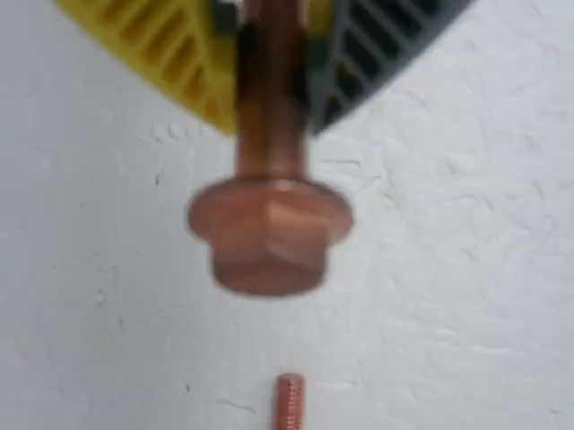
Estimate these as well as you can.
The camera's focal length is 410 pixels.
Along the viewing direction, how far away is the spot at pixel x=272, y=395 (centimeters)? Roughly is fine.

24

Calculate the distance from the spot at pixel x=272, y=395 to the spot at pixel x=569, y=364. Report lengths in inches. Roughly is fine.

7

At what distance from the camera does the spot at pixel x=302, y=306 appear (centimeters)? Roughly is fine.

25

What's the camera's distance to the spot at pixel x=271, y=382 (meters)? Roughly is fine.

0.24

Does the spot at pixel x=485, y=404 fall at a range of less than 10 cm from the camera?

no

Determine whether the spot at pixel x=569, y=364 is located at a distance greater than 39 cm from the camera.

no

